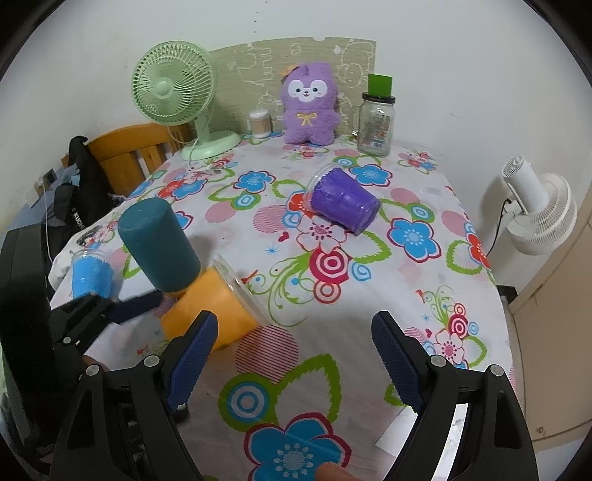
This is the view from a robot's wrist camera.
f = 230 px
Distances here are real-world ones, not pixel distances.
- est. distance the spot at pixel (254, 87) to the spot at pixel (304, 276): 0.55 m.
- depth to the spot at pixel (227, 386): 0.17 m.
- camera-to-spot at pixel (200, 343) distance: 0.09 m.
